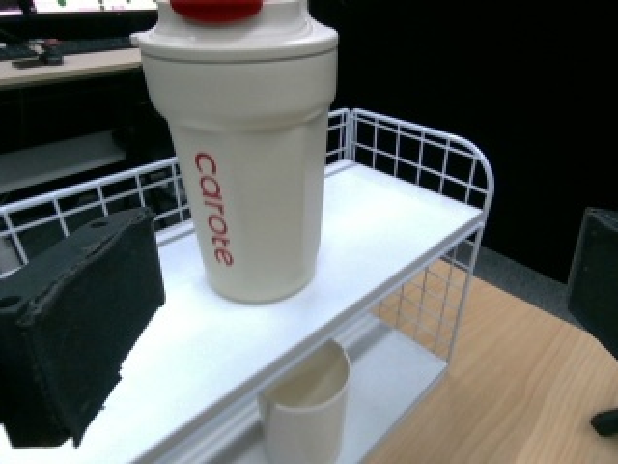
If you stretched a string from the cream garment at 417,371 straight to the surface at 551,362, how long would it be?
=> I don't see the cream garment anywhere in the frame.
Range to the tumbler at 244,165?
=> 19.1 centimeters or so.
